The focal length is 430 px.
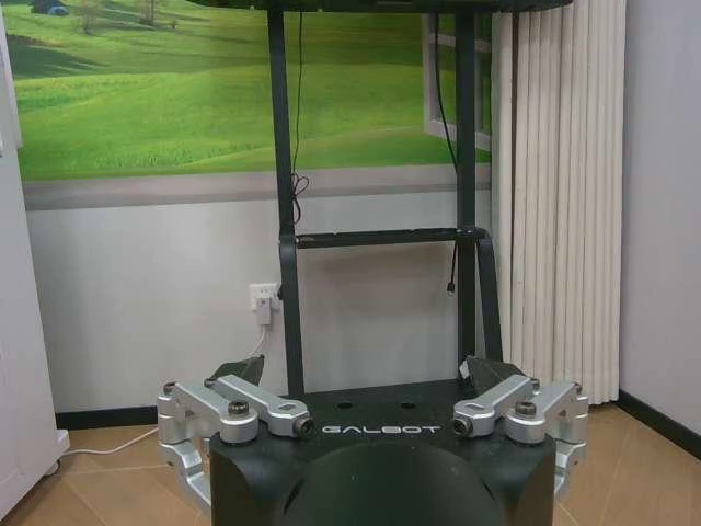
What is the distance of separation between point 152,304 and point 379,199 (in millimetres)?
776

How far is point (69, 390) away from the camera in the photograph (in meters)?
1.34

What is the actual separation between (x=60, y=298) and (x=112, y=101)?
61.2 centimetres

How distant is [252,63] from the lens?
1.25m

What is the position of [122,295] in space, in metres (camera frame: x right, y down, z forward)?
(-0.686, 0.093, 1.316)

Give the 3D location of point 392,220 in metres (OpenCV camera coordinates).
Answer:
(0.151, -0.140, 1.358)

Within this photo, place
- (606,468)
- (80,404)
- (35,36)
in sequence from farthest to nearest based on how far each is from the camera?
(80,404)
(35,36)
(606,468)

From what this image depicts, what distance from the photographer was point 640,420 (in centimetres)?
127.7

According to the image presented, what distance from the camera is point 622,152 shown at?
4.184ft

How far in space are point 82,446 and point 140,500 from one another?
14.86 inches

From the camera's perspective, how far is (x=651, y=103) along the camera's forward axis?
117.2 centimetres

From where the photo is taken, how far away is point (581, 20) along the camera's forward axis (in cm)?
118.0

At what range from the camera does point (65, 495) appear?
3.437 ft

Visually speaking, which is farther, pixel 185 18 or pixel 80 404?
pixel 80 404

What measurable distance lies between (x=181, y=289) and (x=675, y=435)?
4.835ft

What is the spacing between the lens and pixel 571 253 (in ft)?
4.16

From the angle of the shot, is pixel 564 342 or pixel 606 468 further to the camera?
pixel 564 342

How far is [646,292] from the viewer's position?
1.23 meters

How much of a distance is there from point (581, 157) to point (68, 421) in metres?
1.76

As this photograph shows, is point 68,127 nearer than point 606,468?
No

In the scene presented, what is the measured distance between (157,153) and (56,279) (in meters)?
0.49

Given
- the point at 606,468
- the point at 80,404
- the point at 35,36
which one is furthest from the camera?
the point at 80,404

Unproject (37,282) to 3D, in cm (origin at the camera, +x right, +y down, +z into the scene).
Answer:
(-92.5, 5.2, 128.3)
